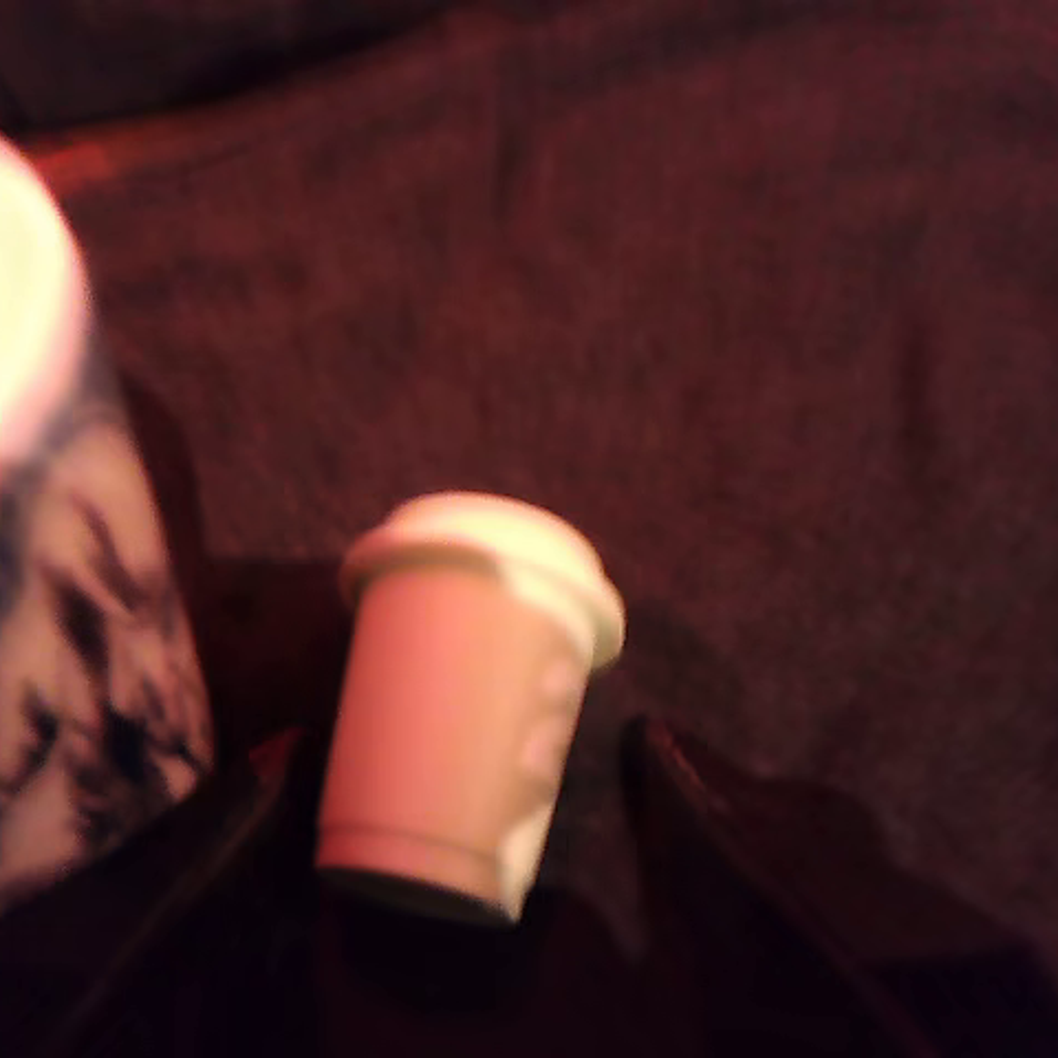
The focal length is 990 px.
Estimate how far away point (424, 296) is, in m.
0.195
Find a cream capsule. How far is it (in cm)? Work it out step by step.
Location: (470, 697)
Endpoints: (347, 660), (571, 734)
Span in pixels = √((571 - 347)² + (734 - 660)²) = 236 px
Physical span ≈ 2.8 cm
Depth = focal length · physical span / span in pixels = 990 · 2.8 / 236 = 11.7 cm
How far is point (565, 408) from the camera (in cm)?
17.2
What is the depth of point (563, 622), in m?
0.116
